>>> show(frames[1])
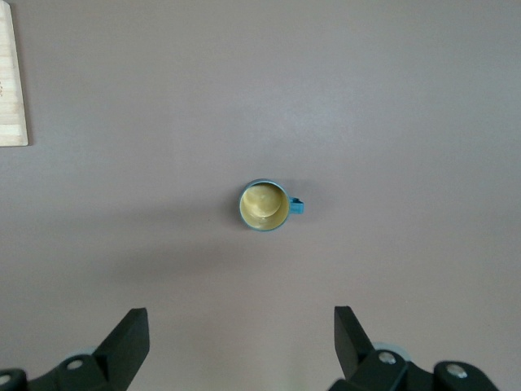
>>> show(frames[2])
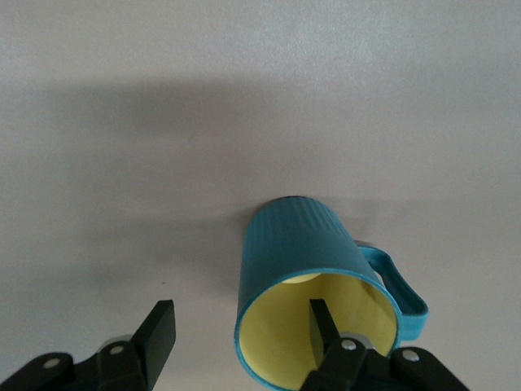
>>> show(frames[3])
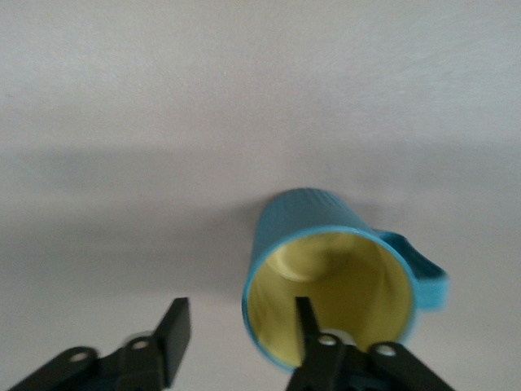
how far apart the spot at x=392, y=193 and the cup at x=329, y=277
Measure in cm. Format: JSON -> {"answer_cm": 8.2}
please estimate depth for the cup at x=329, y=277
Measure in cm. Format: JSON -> {"answer_cm": 24.9}
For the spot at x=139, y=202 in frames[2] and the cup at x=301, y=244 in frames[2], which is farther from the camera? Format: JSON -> {"answer": "spot at x=139, y=202 in frames[2]"}
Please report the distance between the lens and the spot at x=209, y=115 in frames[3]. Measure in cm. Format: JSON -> {"answer_cm": 23.0}
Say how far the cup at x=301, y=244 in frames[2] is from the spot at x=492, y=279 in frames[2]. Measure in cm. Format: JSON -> {"answer_cm": 20.2}
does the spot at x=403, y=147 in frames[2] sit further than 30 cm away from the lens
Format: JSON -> {"answer": false}
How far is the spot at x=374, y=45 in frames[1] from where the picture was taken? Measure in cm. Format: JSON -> {"answer_cm": 56.7}
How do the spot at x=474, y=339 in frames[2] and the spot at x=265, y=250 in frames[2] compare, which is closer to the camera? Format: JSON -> {"answer": "spot at x=265, y=250 in frames[2]"}
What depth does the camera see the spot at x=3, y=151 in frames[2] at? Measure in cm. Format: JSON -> {"answer_cm": 20.2}
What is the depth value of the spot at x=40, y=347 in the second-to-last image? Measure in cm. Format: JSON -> {"answer_cm": 26.2}
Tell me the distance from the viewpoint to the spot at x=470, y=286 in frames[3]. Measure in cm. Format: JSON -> {"answer_cm": 26.5}
